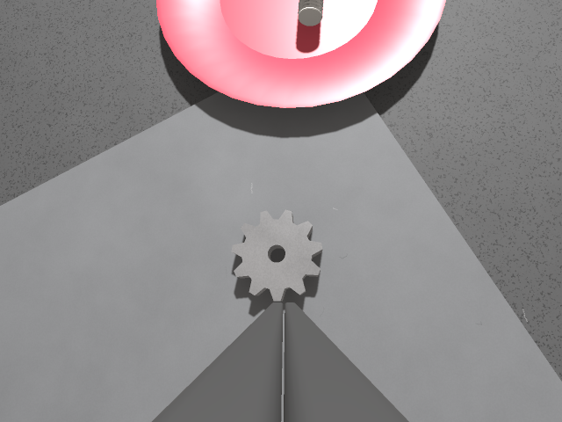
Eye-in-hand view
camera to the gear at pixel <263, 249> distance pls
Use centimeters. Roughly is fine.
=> 20cm.
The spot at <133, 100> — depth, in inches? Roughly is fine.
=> 10in.
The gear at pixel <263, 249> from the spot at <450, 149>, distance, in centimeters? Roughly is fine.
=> 13cm.
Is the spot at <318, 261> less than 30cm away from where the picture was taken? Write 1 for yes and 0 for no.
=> 1
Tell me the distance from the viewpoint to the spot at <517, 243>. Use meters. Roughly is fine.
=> 0.20m.
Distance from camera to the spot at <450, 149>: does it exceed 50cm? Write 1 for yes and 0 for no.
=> 0
